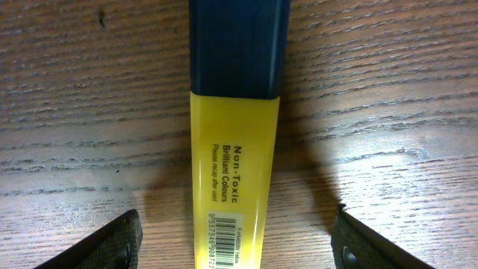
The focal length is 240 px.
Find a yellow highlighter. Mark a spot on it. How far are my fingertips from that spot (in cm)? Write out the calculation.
Where the fingertips would meet: pixel (236, 222), depth ≈ 9.5 cm
Yellow highlighter: pixel (237, 26), depth ≈ 5.7 cm
Ahead = object depth − fingertip depth = 5.7 − 9.5 = -3.8 cm
Right of the fingertips ≈ 0.0 cm
Down from the fingertips ≈ -6.0 cm
Distance = √(ahead² + right² + down²) = √((-3.8)² + 0.0² + (-6.0)²) = 7.1 cm
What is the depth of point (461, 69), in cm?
7.5
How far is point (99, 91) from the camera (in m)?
0.083
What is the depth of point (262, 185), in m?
0.075
